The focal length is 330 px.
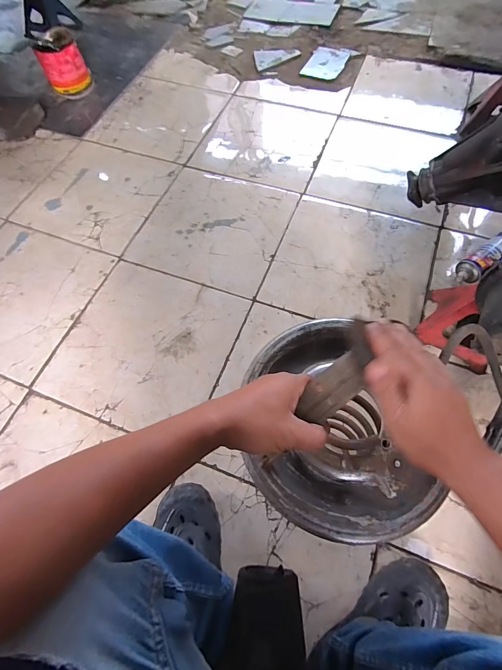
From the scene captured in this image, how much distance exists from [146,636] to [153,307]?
2.238 feet

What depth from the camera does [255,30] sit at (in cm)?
141.0

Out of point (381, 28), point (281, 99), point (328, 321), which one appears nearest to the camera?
point (328, 321)

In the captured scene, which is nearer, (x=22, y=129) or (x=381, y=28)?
(x=22, y=129)

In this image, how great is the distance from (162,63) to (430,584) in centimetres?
180.5

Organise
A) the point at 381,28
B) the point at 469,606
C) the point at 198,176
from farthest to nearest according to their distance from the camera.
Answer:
the point at 381,28 → the point at 198,176 → the point at 469,606

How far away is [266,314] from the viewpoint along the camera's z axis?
83.4 centimetres

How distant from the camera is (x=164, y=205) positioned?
1.006 meters

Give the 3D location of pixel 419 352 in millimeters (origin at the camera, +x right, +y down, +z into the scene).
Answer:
(170, 17, 336)

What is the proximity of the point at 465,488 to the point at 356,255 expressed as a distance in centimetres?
72.0

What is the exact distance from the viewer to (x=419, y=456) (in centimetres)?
28.5

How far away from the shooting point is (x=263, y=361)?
17.71 inches

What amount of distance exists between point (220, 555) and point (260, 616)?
23.6 centimetres

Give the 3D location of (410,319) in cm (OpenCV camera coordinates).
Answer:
(39.1, -3.8, 81.6)

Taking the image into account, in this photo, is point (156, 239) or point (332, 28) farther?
point (332, 28)

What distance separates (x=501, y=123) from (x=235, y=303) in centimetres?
63.1

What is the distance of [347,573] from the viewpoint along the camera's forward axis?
0.597 m

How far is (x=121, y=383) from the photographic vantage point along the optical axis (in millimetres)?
766

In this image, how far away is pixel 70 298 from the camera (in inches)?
34.50

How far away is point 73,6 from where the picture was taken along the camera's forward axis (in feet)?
5.106

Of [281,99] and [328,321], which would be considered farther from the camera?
[281,99]

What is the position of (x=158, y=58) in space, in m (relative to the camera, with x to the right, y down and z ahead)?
(-0.373, -1.115, 1.343)
